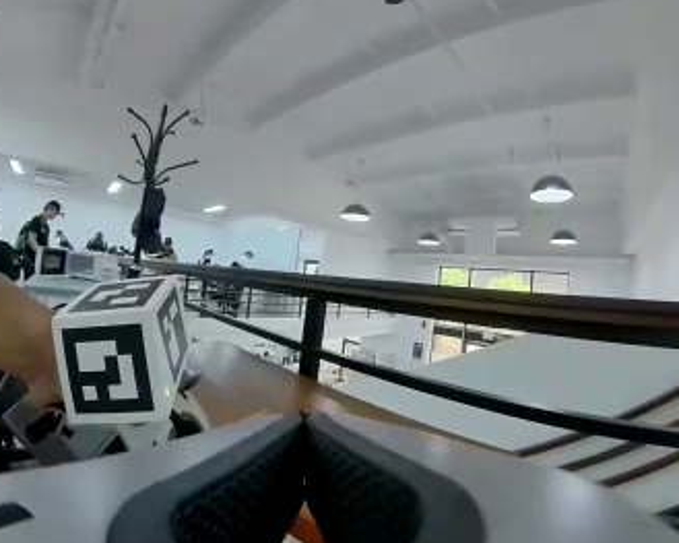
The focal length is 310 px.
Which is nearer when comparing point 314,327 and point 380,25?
point 314,327

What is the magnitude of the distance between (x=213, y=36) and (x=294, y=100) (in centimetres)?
184.1

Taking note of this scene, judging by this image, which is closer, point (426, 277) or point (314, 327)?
point (314, 327)

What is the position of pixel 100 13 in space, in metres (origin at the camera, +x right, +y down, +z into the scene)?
(-2.707, -3.005, 2.305)

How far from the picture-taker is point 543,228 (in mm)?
6957

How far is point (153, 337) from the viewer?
16.6cm

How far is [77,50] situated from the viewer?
296.7 centimetres

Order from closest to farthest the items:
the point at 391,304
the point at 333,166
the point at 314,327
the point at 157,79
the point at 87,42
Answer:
the point at 391,304, the point at 314,327, the point at 87,42, the point at 157,79, the point at 333,166

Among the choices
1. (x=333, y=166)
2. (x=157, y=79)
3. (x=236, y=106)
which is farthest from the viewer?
(x=333, y=166)

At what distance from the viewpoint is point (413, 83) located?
14.121 ft

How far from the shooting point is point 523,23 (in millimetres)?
2808

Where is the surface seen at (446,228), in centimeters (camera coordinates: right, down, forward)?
(261.7, -103.2, 742.9)

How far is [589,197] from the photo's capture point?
622.0 centimetres

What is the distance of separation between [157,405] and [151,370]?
0.93 inches

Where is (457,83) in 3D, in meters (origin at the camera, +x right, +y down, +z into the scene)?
(1.834, -2.794, 4.166)

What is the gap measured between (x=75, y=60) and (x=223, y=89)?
99.52 inches

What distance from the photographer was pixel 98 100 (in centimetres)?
412.2

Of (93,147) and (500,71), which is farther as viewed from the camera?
(93,147)

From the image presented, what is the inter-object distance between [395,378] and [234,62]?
5.04m

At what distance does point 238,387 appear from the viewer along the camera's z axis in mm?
849

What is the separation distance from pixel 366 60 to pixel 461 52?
1.32m

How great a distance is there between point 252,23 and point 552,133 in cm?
509.6

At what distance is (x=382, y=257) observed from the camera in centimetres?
731.2
